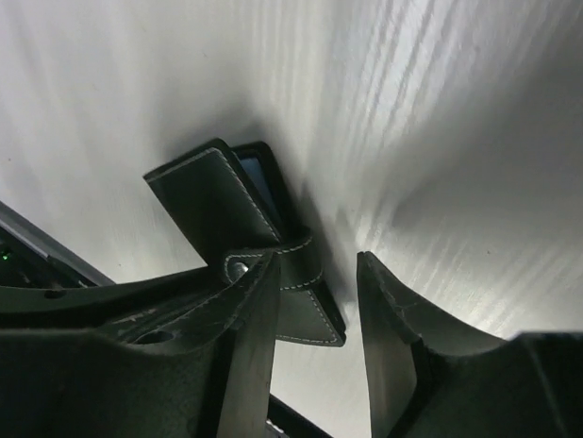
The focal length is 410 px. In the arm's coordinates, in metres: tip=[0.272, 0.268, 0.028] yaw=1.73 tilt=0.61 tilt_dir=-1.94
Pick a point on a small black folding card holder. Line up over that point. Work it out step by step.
Small black folding card holder: pixel (219, 188)
Going straight down, the gripper lands at: (346, 227)
Gap right in the image ≈ -0.050 m
Gap up in the image ≈ 0.013 m
Image right, in the arm's axes = (cos(yaw), sin(yaw)) = (cos(1.73), sin(1.73)) = (-0.159, 0.987)
Image up, in the arm's axes = (-sin(yaw), cos(yaw)) = (-0.987, -0.159)
Move = gap right × image right + gap up × image up = -0.050 × (-0.159, 0.987) + 0.013 × (-0.987, -0.159) = (-0.005, -0.051) m
Goal = tip + move = (0.272, 0.268) + (-0.005, -0.051) = (0.267, 0.217) m
Distance to move = √((-0.005)² + (-0.051)²) = 0.051 m
Lined up to begin with (within 0.02 m)? 0.051 ≥ 0.02, so no
